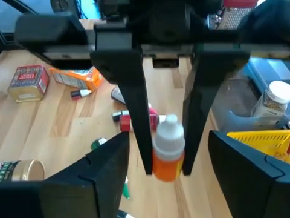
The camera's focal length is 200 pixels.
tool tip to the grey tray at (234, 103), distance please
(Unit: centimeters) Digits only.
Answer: 40.7
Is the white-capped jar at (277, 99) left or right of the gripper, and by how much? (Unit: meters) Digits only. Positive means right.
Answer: 0.204
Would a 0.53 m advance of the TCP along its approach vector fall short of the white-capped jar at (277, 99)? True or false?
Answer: False.
